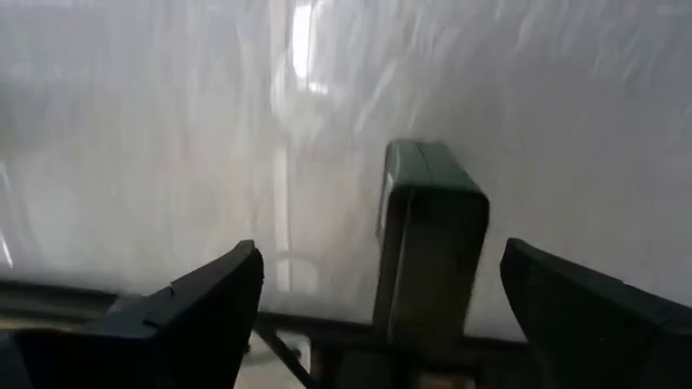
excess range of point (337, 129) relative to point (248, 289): 9.1 cm
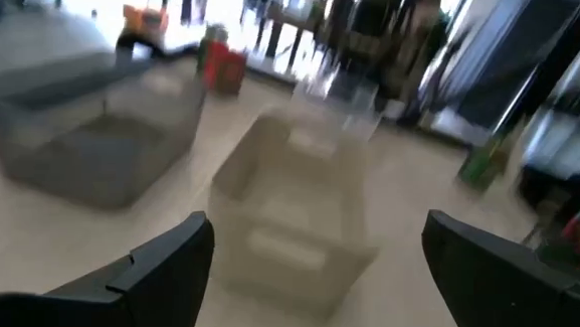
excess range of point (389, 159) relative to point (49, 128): 33.3 cm
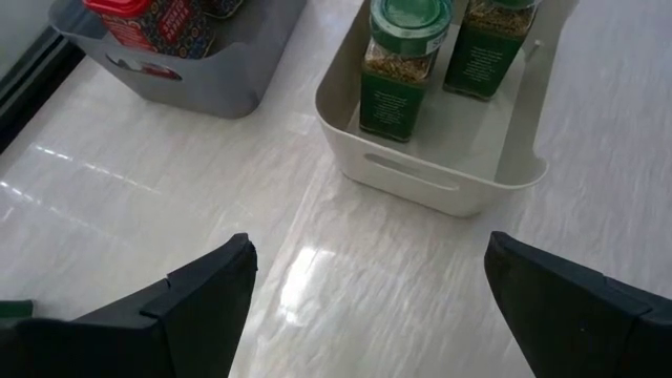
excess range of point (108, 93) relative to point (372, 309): 7.6 cm
